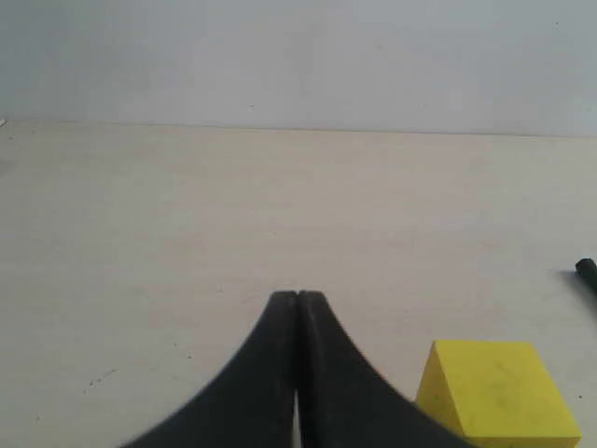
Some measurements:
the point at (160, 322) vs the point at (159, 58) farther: point at (159, 58)
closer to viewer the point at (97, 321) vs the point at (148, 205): point at (97, 321)
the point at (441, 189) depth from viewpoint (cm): 55
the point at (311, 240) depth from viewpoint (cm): 45
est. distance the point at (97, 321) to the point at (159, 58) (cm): 39
